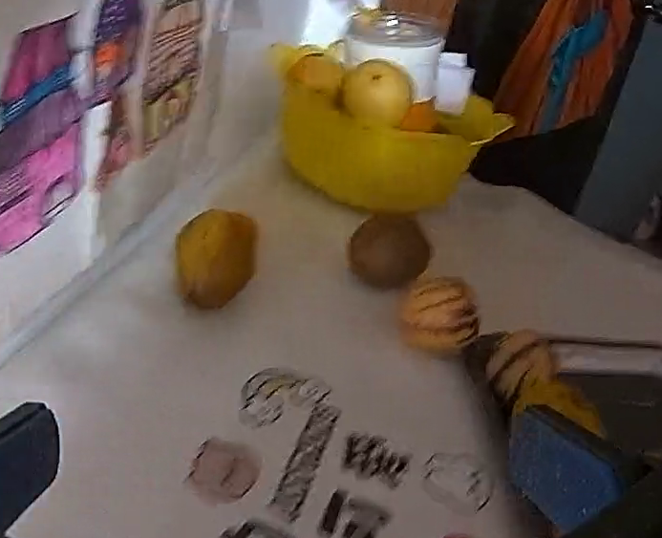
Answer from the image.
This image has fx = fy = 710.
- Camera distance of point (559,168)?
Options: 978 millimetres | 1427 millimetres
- 1427 millimetres
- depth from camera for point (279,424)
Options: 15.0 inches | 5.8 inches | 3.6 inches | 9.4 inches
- 15.0 inches
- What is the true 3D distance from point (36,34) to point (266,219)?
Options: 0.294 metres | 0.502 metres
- 0.294 metres
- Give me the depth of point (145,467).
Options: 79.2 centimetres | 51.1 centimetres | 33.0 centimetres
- 33.0 centimetres
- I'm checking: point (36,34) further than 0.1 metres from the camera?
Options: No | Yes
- Yes
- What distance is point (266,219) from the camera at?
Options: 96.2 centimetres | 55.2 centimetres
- 55.2 centimetres
